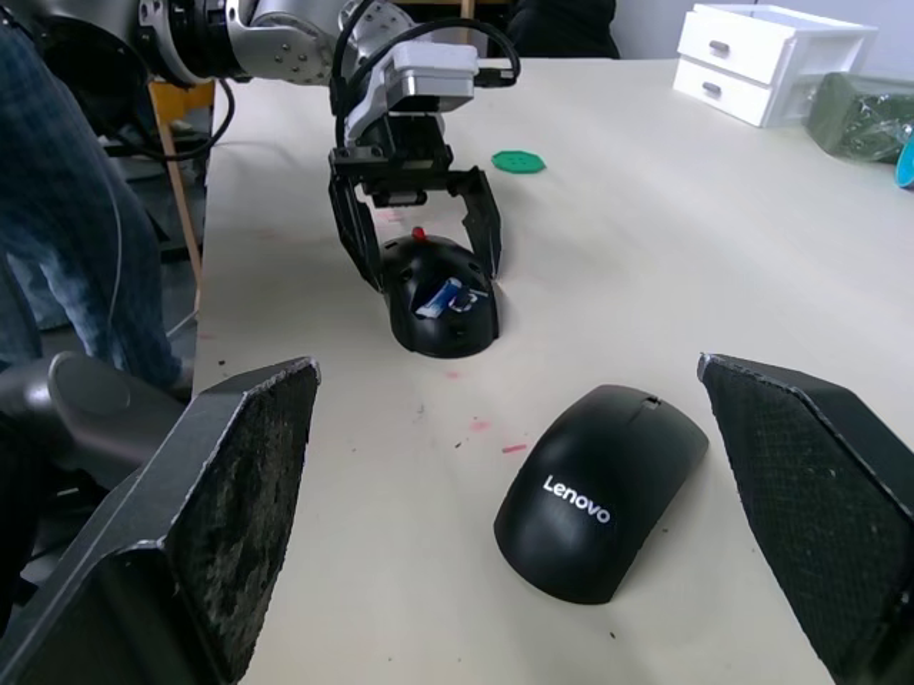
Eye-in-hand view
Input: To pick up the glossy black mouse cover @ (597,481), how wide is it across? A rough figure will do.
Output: 51 mm
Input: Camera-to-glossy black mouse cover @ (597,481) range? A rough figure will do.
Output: 204 mm
